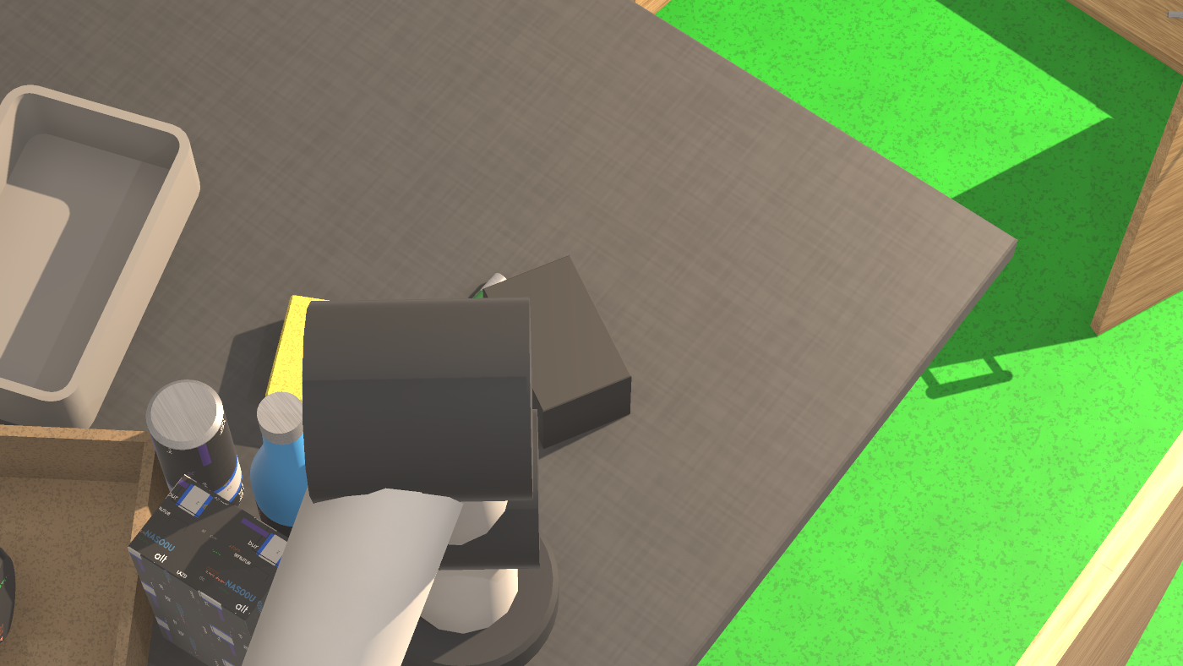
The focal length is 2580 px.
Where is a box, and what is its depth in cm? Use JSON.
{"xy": [206, 571], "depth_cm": 167.1}
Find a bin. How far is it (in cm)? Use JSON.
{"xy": [80, 245], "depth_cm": 197.0}
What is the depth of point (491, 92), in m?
2.039
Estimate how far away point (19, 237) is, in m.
1.973
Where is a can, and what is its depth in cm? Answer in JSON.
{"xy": [194, 439], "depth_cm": 175.1}
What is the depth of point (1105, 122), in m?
2.939
